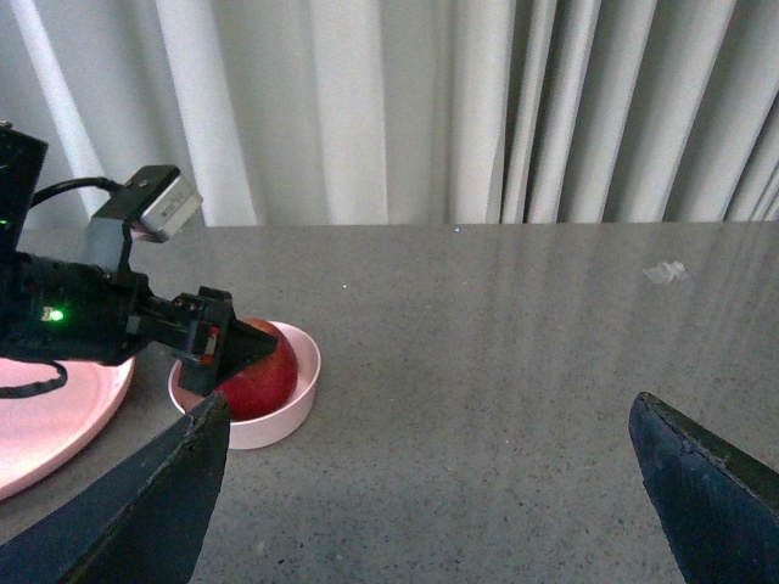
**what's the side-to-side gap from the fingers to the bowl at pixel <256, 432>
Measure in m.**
0.105 to the left

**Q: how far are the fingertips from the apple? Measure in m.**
0.281

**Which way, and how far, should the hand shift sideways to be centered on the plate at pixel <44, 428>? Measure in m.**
0.284 to the left

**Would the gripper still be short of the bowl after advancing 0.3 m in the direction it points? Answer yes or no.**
No

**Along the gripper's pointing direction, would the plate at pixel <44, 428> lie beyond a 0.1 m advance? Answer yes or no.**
Yes

